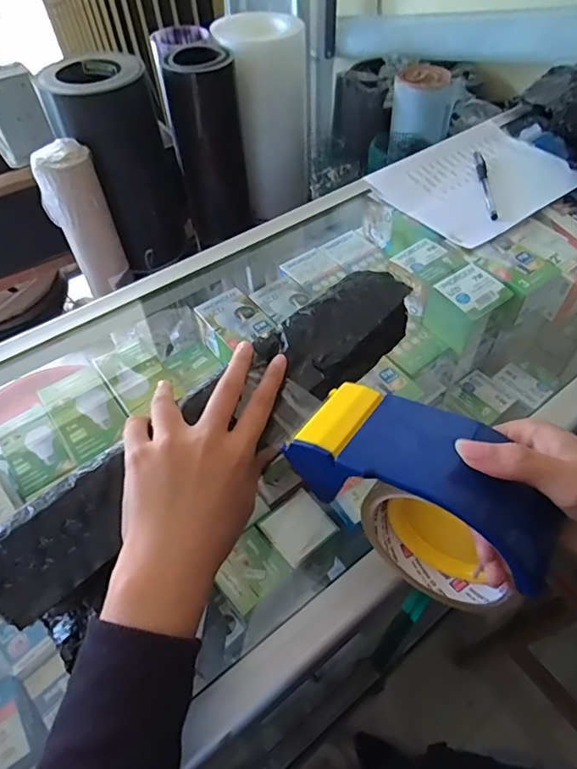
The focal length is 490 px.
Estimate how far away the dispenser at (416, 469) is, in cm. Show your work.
Edge pixels: (307, 419), (558, 538)
True size across the line of sight ≈ 15.3 cm
Size in pixels = √((558 - 307)² + (538 - 419)²) = 278 px
Distance = focal length × true size / size in pixels = 490 × 15.3 / 278 = 27.0 cm
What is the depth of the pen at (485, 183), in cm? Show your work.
Edge pixels: (477, 151), (493, 221)
True size across the line of sight ≈ 9.0 cm
Size in pixels = √((493 - 477)² + (221 - 151)²) = 72 px
Distance = focal length × true size / size in pixels = 490 × 9.0 / 72 = 61.2 cm
